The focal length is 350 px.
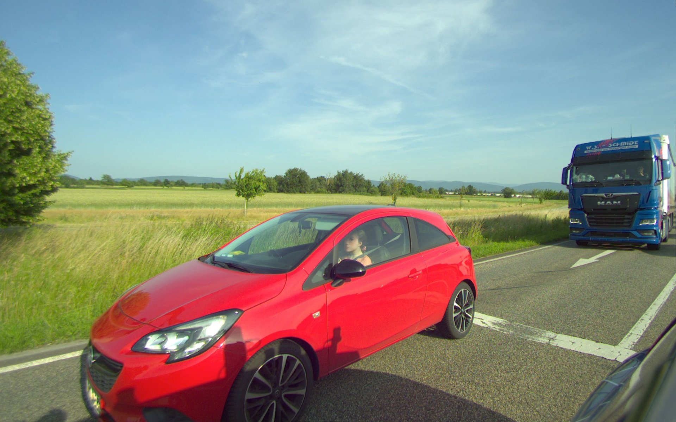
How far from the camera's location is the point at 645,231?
36.6 ft

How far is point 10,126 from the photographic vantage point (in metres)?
10.2

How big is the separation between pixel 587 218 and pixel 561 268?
5679 millimetres

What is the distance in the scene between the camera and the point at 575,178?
1283cm

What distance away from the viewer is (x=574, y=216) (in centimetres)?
1263

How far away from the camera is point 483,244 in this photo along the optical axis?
12921 millimetres

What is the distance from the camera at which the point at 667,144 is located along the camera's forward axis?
12820 mm

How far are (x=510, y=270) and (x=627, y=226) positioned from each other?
659 cm

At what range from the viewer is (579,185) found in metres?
12.4

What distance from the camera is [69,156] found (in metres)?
13.1

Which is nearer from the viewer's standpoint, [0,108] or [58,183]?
[0,108]

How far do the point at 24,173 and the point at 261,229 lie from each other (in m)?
11.0

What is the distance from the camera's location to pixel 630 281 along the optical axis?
674 centimetres

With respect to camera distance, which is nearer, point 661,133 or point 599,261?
point 599,261

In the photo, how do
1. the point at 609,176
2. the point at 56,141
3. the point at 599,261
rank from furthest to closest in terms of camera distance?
1. the point at 56,141
2. the point at 609,176
3. the point at 599,261

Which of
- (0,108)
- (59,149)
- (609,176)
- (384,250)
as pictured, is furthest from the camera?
(59,149)

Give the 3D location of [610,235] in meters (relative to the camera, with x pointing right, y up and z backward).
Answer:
(9.31, -0.93, -11.74)

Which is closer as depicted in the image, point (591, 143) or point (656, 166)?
point (656, 166)

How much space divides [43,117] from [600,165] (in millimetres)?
19950

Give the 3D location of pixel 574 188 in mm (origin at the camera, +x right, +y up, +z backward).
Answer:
(8611, 641, -12485)

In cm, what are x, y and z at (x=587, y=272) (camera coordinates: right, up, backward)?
(553, -137, -761)

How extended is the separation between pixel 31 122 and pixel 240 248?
1192 centimetres

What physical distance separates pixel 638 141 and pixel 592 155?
1.26 metres
